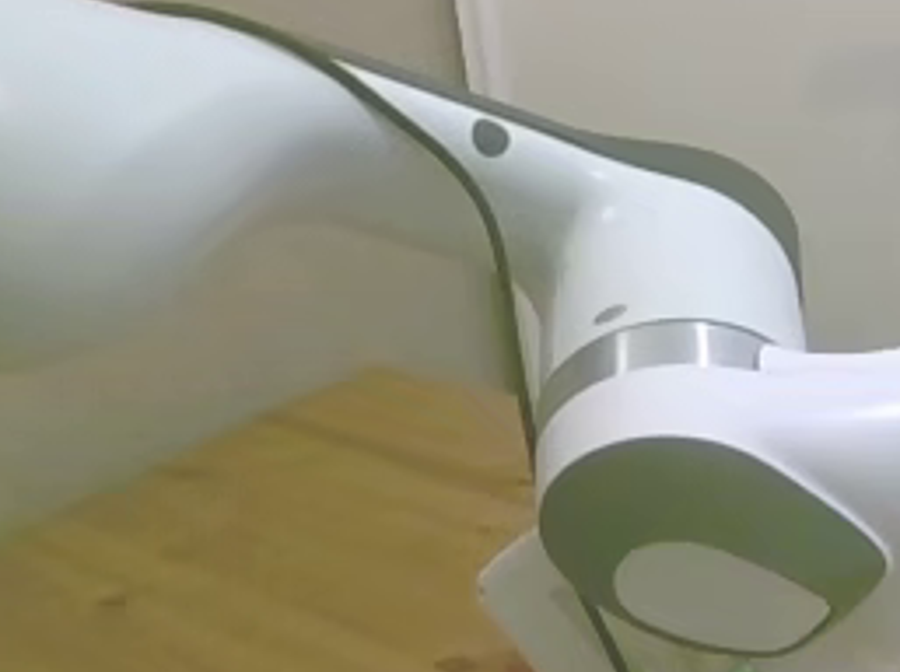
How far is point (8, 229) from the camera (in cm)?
33.9
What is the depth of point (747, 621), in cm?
42.7
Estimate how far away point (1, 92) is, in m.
0.340
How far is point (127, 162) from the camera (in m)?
0.356
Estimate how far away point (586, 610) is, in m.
0.564
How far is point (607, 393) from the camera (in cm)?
42.5
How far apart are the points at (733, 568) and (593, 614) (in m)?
0.165
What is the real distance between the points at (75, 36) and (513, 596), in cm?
32.1
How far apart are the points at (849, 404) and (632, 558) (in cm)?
8.1
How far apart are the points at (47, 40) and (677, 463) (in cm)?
21.0
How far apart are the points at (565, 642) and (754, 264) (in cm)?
19.9
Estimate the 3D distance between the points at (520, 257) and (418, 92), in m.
0.075
